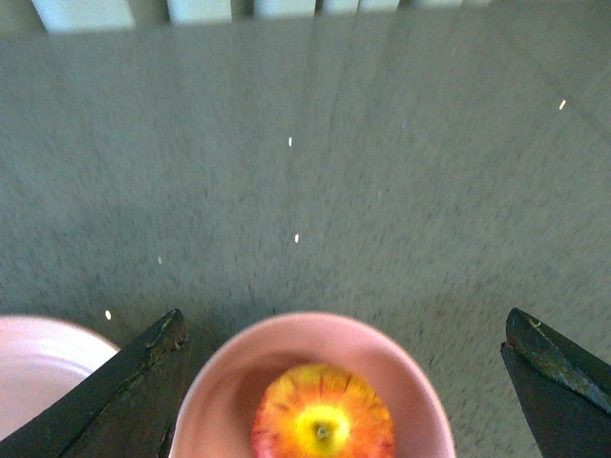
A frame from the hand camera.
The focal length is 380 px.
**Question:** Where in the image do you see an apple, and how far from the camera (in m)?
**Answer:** (x=323, y=427), 0.17 meters

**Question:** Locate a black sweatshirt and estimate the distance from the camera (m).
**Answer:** I can't spot any black sweatshirt.

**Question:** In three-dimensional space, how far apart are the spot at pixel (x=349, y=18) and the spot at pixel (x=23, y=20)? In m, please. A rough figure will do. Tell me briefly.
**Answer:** About 0.37 meters.

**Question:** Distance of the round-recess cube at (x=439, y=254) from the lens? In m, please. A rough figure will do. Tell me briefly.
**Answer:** I can't see the round-recess cube here.

